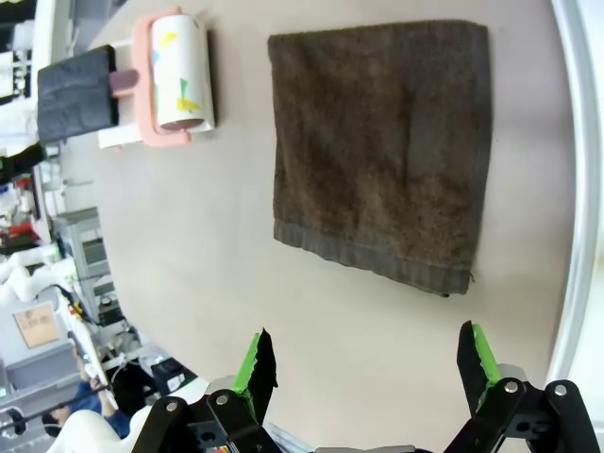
far object the surface at (555, 349) vs the surface at (253, 138) - The surface at (253, 138).
camera-to-cloth seen at (382, 152) distance - 197 mm.
deeper of the surface at (136, 402) and the surface at (399, 267) - The surface at (136, 402).
camera range to the surface at (401, 125) - 185 mm.
3D distance between the surface at (253, 138) and the surface at (555, 349) - 267 mm.
